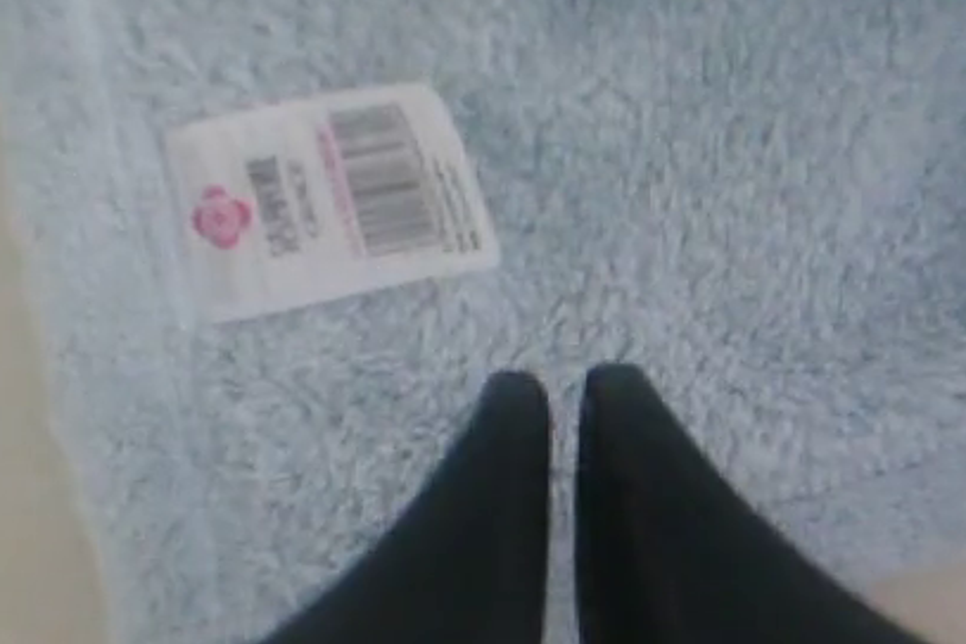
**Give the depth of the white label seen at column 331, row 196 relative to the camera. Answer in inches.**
7.1

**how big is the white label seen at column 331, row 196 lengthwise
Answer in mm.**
45

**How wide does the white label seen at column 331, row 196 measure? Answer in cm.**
3.1

